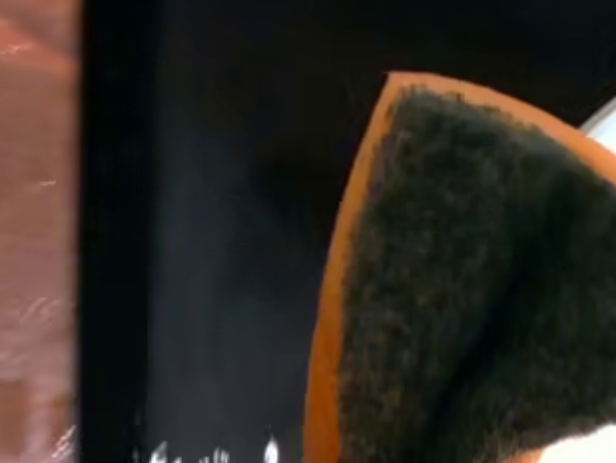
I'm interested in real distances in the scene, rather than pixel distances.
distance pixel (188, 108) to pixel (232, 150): 1.6 centimetres
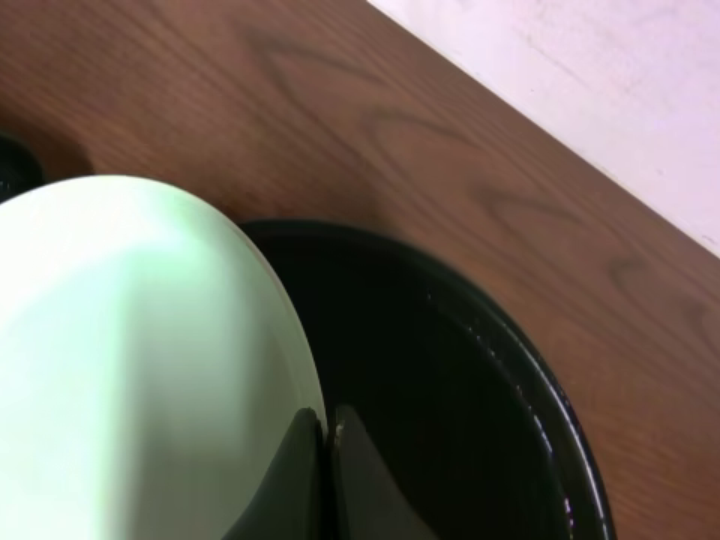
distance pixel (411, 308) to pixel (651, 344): 23.4 centimetres
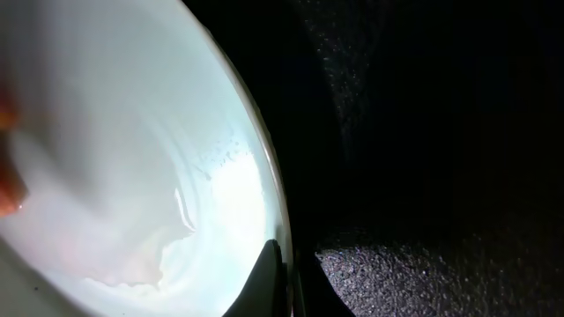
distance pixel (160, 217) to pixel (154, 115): 4.0 centimetres
